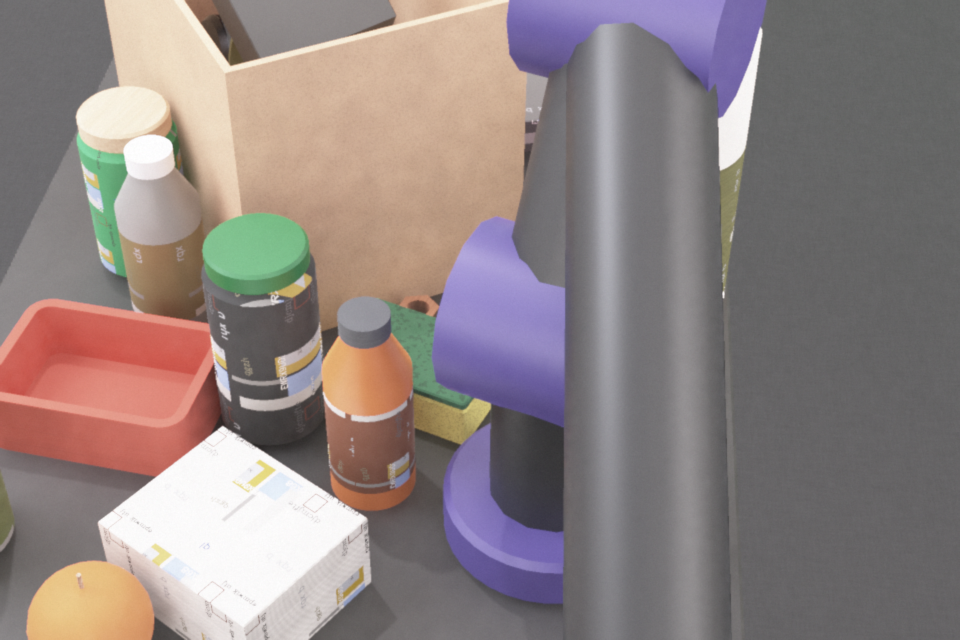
Depth of the jar at x=264, y=327 from the viewer? A rough figure will do.
907 millimeters
Along the viewing direction, how far away is the bottle at x=369, y=409? A rough figure will do.
883 millimeters
distance camera point x=421, y=11
A rough figure will do.
1126 millimeters
Depth reading at the box at x=239, y=546? A rough figure will do.
846 millimeters
What's the range from the camera to the tray at x=110, y=379? A rough figure will do.
1020 millimeters
Out of point x=881, y=139 and point x=23, y=355, which one is the farther away?
point x=881, y=139
